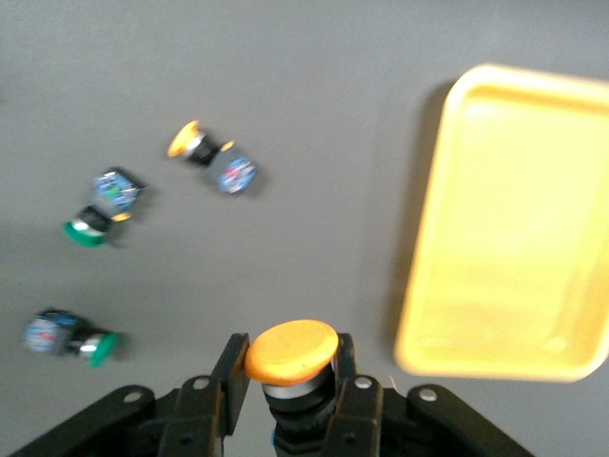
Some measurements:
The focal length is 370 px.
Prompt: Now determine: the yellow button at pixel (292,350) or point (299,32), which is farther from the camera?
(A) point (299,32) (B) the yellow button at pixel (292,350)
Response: A

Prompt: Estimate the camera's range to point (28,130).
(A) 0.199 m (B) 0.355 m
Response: B

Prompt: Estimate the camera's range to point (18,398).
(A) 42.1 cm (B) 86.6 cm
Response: A

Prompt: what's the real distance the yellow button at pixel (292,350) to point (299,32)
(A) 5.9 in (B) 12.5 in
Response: B

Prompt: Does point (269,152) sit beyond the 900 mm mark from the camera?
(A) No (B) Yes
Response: A

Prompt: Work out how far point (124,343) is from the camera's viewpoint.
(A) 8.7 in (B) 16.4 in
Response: B

